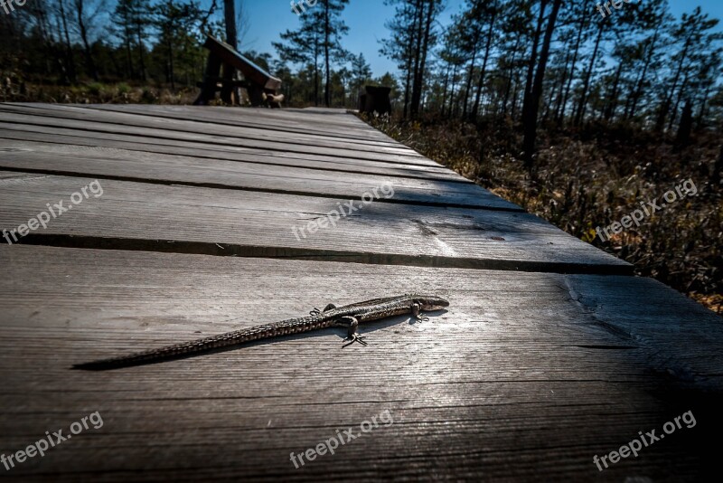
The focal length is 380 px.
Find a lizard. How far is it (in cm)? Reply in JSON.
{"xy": [284, 329], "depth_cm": 12.8}
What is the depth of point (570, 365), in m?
0.12
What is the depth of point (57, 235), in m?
0.14
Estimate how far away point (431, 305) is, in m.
0.14
